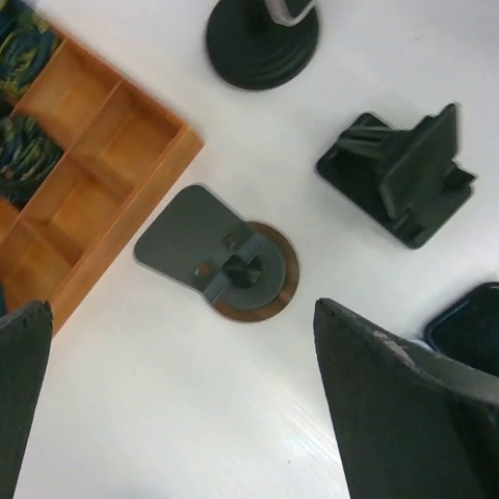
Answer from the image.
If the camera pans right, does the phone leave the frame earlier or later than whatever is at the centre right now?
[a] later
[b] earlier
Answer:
a
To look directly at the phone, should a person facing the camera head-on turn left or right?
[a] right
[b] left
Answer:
b
